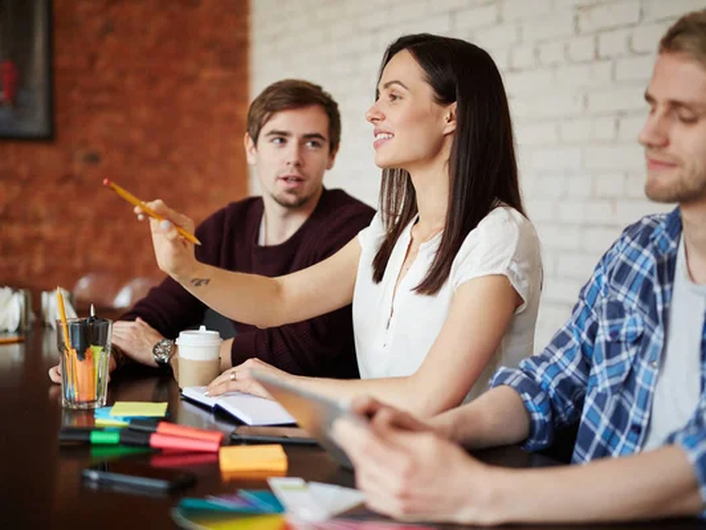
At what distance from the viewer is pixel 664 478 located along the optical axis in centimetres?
95

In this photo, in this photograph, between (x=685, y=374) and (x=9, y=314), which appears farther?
(x=9, y=314)

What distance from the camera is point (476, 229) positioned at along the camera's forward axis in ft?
5.49

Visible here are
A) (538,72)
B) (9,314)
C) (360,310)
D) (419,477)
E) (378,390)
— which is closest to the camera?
(419,477)

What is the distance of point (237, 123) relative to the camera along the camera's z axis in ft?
16.7

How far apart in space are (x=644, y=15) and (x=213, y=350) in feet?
5.75

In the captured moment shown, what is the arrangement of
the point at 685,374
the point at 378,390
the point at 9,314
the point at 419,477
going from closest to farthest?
the point at 419,477, the point at 685,374, the point at 378,390, the point at 9,314

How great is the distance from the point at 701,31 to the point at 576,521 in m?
0.67

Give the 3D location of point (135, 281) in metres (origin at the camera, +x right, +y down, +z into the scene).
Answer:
(-0.81, 0.06, 3.23)

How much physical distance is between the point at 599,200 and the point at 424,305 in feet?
4.18

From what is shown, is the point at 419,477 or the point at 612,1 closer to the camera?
the point at 419,477

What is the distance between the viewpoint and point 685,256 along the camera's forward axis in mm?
1282

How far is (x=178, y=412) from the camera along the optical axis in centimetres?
145

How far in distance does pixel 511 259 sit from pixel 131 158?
3.56 metres

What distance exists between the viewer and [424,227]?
1.86m

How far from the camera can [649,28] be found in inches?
102

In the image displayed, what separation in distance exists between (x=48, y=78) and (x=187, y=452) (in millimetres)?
3723

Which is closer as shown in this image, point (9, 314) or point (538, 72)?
point (9, 314)

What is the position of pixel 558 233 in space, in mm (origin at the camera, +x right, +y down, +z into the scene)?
(701, -106, 2953)

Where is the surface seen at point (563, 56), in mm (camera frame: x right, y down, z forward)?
(710, -703, 2914)

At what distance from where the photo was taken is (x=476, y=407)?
1288 mm

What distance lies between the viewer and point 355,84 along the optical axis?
4.19 metres

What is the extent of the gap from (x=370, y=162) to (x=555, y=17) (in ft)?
4.35
